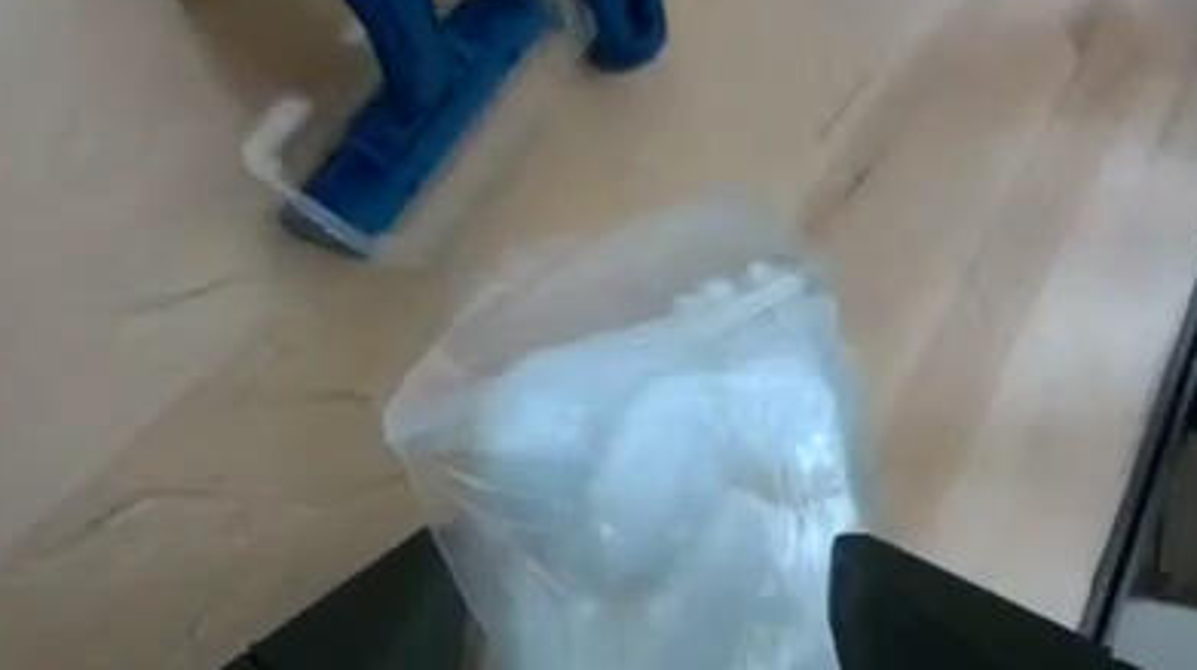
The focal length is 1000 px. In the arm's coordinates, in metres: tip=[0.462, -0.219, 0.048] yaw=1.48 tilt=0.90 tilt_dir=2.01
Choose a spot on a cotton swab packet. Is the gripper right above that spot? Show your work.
Cotton swab packet: at (675, 588)
Spot straight below the gripper: (639, 569)
Offset right in the image ≈ 0.005 m
Offset up in the image ≈ -0.003 m
Image right, in the arm's axes = (cos(yaw), sin(yaw)) = (cos(1.48), sin(1.48)) = (0.091, 0.996)
Image up, in the arm's axes = (-sin(yaw), cos(yaw)) = (-0.996, 0.091)
Move = offset right * image right + offset up * image up = 0.005 * (0.091, 0.996) + (-0.003) * (-0.996, 0.091) = (0.003, 0.005) m
Target = tip + move = (0.462, -0.219) + (0.003, 0.005) = (0.465, -0.214) m
Distance to move = sqrt(0.003^2 + 0.005^2) = 0.006 m
Lined up (within 0.02 m)? 0.006 < 0.02, so yes
